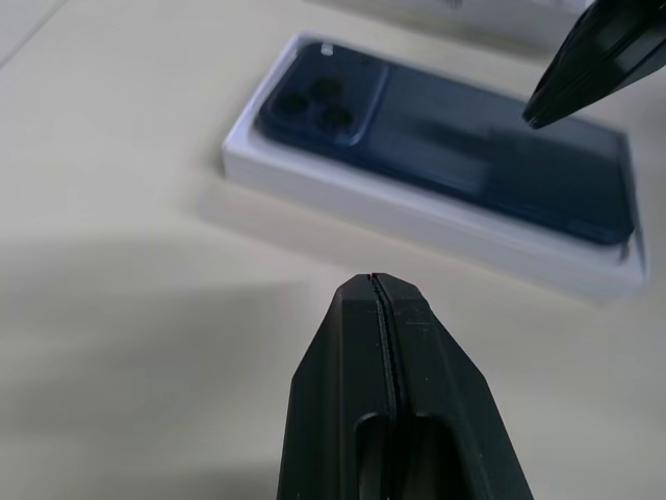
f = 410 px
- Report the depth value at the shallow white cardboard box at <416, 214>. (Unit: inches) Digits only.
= 6.1
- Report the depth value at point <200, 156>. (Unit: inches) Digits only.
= 6.3
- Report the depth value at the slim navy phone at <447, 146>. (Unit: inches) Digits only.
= 6.4
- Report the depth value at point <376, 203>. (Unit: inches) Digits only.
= 6.1
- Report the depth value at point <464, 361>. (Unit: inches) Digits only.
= 2.6
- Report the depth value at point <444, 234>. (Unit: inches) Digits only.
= 6.1
